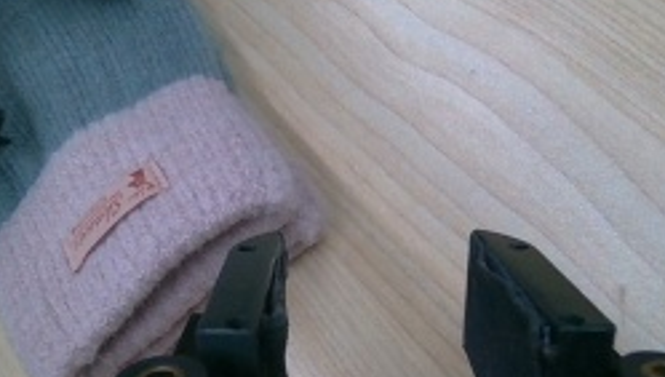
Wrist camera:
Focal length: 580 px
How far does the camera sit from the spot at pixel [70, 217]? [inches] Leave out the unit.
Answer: 5.6
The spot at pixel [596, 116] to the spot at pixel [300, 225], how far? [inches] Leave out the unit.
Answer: 3.5
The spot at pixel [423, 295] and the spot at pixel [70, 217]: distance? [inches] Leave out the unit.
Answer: 3.7
